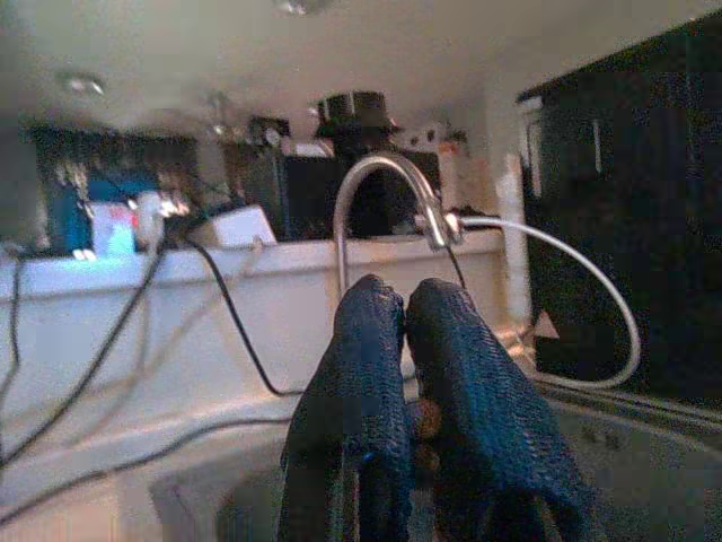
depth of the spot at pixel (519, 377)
6.8 centimetres

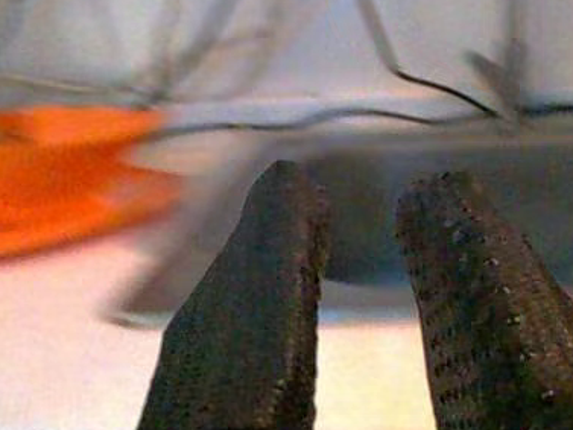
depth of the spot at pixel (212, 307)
7.0 centimetres

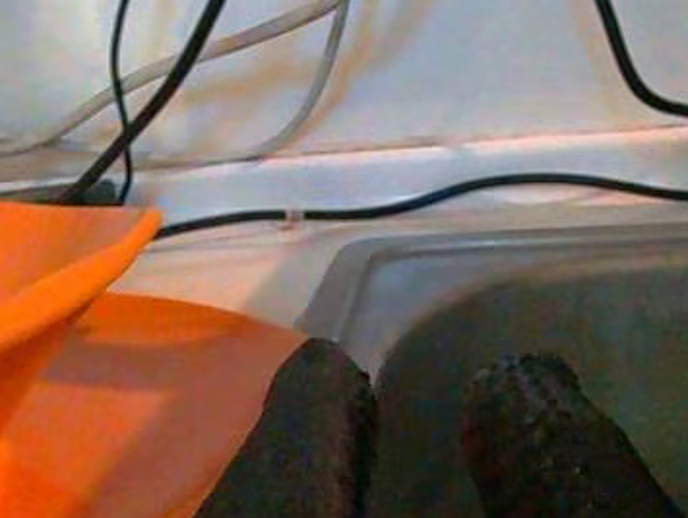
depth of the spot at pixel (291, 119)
44.1 centimetres

